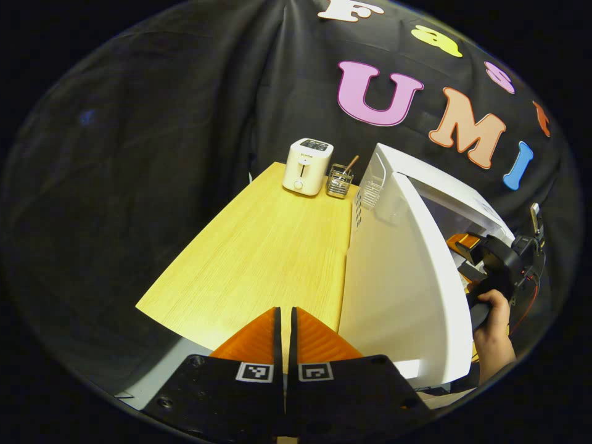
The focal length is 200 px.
What's the camera depth reading for the white toaster at (308, 158)?
a: 106.7 cm b: 54.2 cm
b
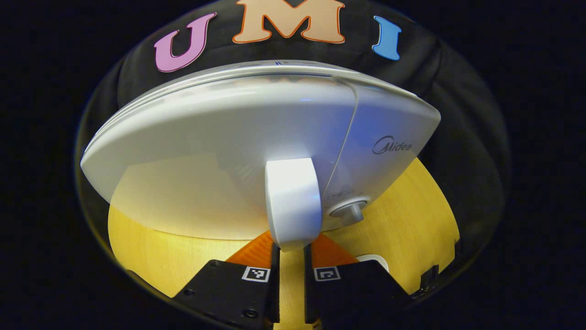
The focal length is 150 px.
What's the camera depth reading for the white microwave at (257, 138)?
a: 5.7 cm b: 3.9 cm c: 2.7 cm
a
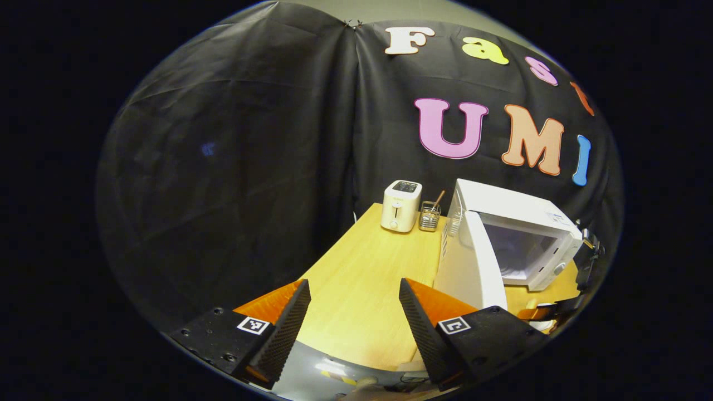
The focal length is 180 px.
What's the camera depth reading for the white toaster at (401, 205)?
a: 38.7 cm b: 58.9 cm
b
